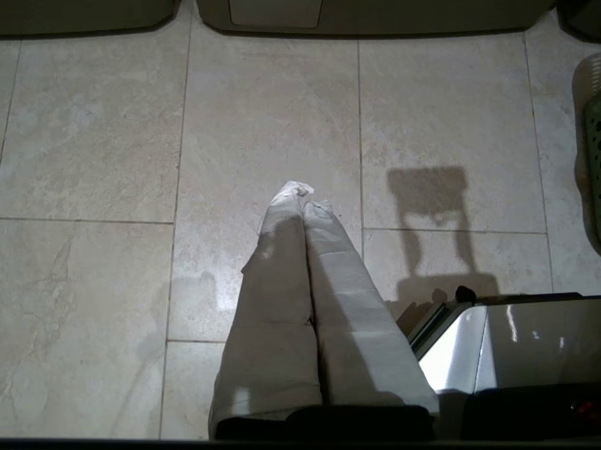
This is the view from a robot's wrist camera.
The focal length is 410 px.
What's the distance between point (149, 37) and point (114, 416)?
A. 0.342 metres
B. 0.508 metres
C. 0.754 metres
C. 0.754 metres

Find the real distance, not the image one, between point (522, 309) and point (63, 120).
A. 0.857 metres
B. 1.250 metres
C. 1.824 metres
A. 0.857 metres

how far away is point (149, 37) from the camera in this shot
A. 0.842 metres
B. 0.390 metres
A. 0.842 metres

